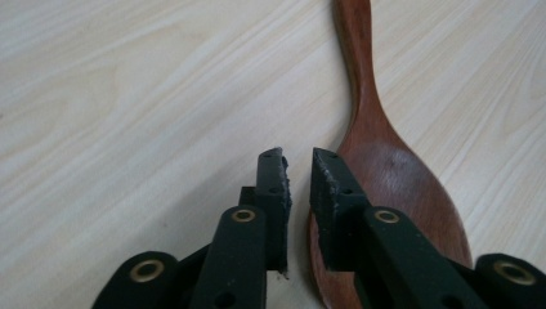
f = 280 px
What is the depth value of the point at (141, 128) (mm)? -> 144mm
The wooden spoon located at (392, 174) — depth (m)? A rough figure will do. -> 0.14m
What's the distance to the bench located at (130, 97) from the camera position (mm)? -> 149mm
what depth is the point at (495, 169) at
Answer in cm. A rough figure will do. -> 16cm
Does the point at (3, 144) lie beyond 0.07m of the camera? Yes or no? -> yes
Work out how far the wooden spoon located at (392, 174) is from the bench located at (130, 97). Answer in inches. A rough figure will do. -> 6in
